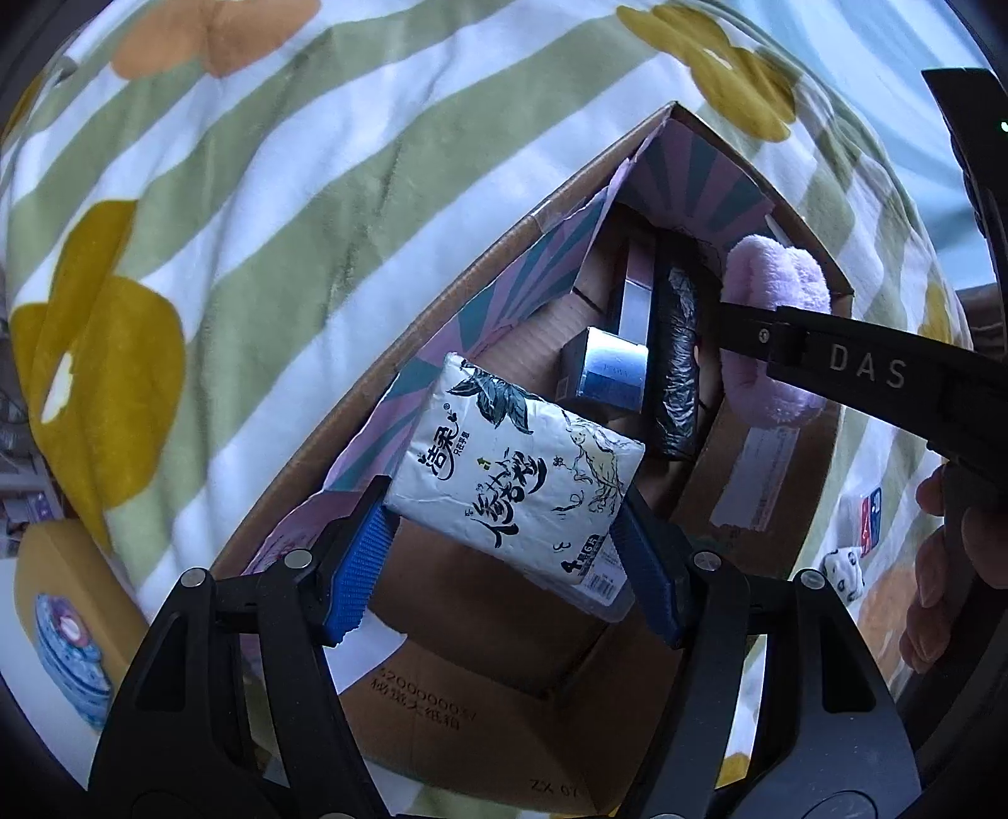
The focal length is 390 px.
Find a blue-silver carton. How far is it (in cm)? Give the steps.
Pixel: (608, 372)
Endpoints: (597, 409), (608, 332)
Apparent size = sqrt((608 - 597)^2 + (409 - 332)^2) = 78 px
True size: about 4.0 cm
Distance from the camera = focal length * true size / apparent size = 390 * 4.0 / 78 = 20.0 cm
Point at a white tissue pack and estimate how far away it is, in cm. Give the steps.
Pixel: (511, 479)
Endpoints: (415, 428), (612, 520)
Apparent size = sqrt((612 - 415)^2 + (520 - 428)^2) = 217 px
True size: about 5.7 cm
Distance from the camera = focal length * true size / apparent size = 390 * 5.7 / 217 = 10.2 cm
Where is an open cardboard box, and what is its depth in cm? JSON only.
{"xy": [479, 265], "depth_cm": 11.1}
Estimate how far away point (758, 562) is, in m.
0.13
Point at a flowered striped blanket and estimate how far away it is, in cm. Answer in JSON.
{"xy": [252, 189], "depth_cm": 19.3}
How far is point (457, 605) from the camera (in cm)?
18.1
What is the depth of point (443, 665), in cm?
16.3
